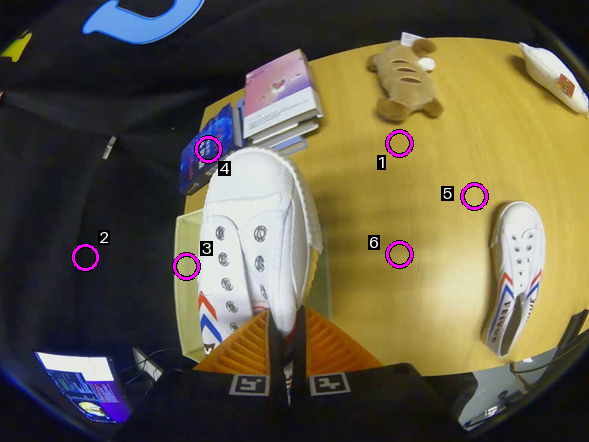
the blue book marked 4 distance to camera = 55.1 cm
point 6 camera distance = 34.4 cm
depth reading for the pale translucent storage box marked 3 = 36.9 cm
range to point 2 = 66.5 cm
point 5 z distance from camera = 28.7 cm
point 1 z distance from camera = 37.4 cm
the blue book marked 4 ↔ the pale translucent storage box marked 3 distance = 34.8 cm
